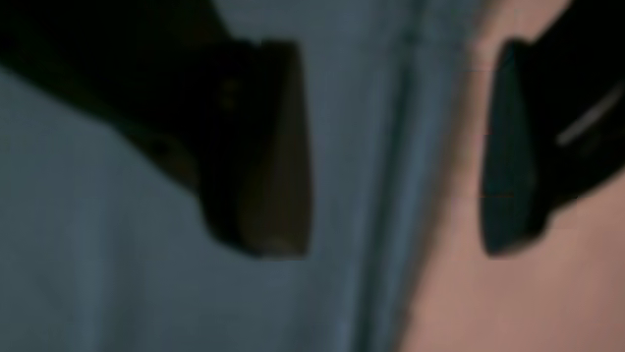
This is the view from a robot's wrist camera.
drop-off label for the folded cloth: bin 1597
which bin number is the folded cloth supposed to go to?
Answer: it should go to bin 1597.
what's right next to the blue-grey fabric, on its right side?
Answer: a pinkish-tan surface
Along the viewing direction, how far away is the spot near (5,262)?
Answer: Roughly 33 centimeters
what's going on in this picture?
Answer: a blurry close-up of two dark gripper fingers over a blue-grey piece of fabric with a pinkish-tan surface beside it.
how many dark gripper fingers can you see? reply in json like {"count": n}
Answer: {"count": 2}
